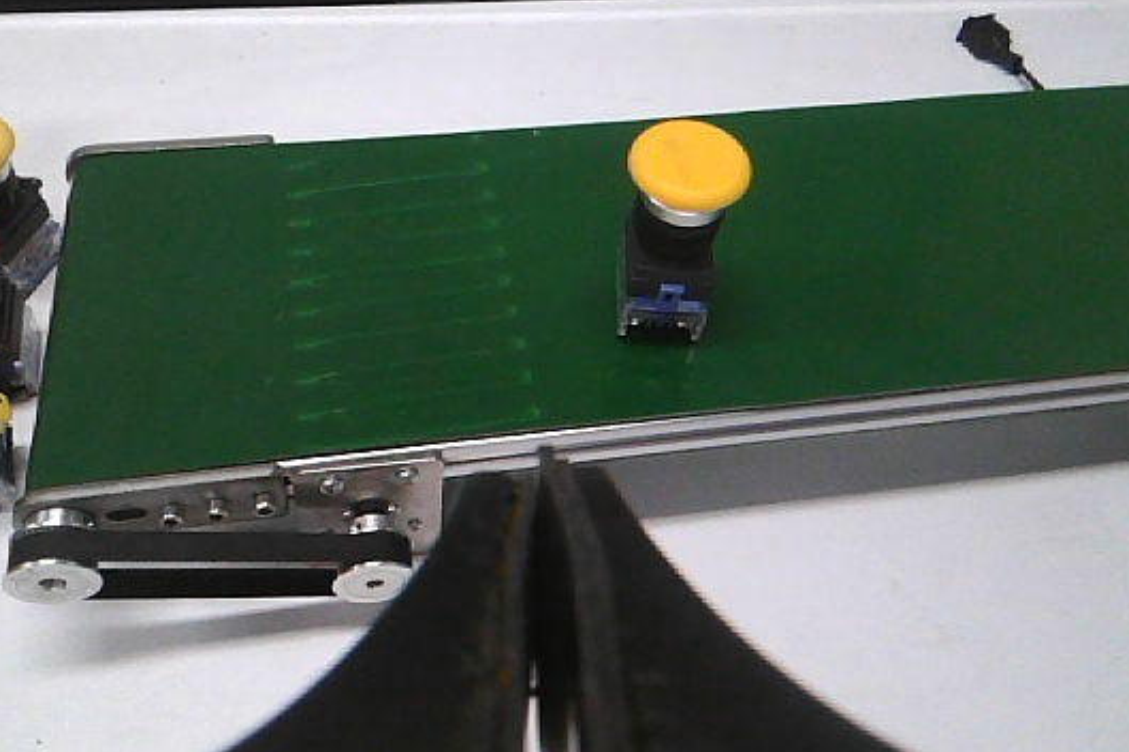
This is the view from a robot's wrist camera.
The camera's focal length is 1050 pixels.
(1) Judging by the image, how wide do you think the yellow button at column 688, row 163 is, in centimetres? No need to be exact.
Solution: About 4 cm, judging by the image.
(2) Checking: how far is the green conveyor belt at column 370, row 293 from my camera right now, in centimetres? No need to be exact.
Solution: The depth is 38 cm.
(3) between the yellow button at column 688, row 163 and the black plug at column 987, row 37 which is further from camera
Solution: The black plug sits farther back.
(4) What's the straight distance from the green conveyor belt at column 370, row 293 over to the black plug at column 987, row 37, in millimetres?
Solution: They're about 423 mm apart.
